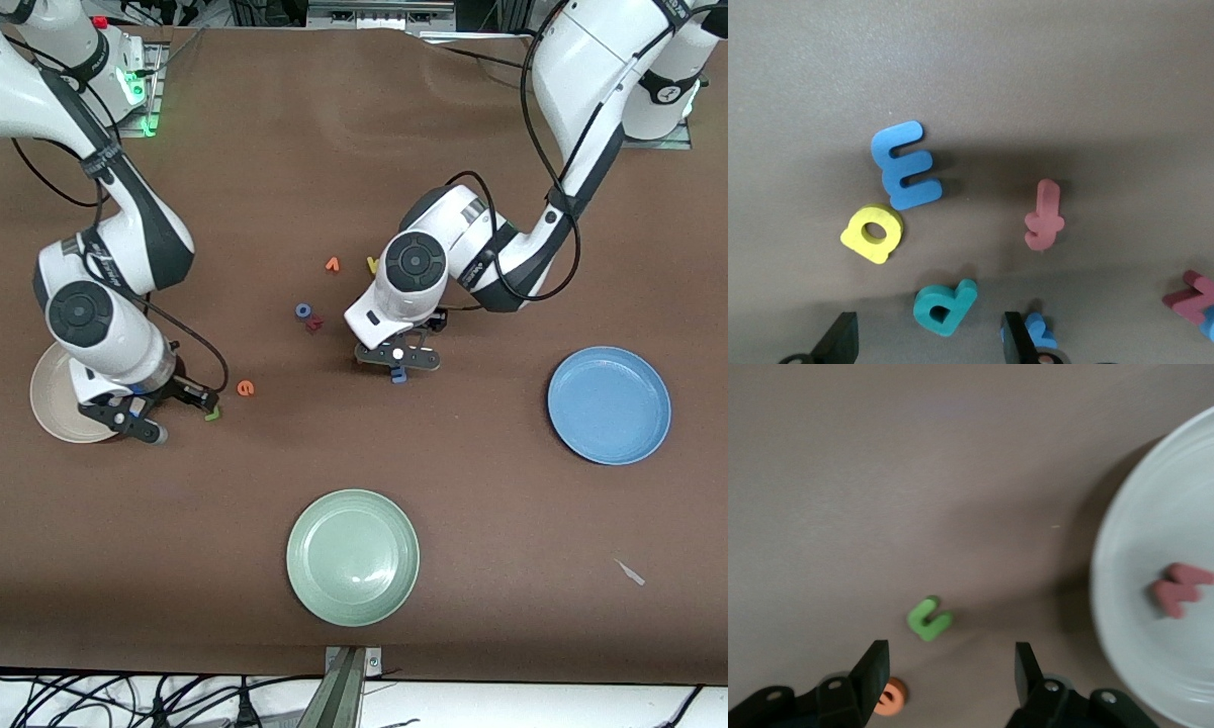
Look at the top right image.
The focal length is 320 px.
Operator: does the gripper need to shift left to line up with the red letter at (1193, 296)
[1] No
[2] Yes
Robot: [1] No
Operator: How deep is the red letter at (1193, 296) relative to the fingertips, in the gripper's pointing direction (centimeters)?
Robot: 0.5 centimeters.
